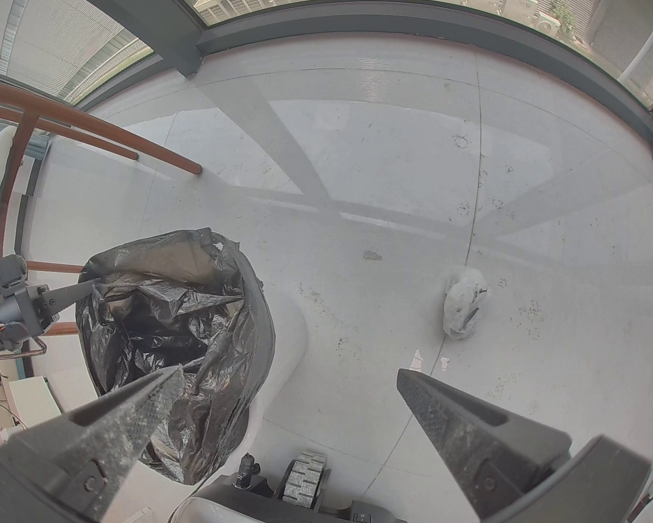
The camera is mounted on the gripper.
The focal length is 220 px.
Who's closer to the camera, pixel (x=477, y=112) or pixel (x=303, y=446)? pixel (x=477, y=112)
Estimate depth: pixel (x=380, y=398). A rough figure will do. 364 millimeters
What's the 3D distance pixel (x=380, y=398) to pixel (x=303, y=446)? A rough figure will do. 201 millimeters
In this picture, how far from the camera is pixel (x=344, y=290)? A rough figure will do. 382 millimeters
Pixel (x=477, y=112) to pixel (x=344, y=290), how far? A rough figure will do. 407 millimeters
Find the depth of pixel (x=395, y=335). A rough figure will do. 364 millimeters
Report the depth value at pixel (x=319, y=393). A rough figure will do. 386 millimeters
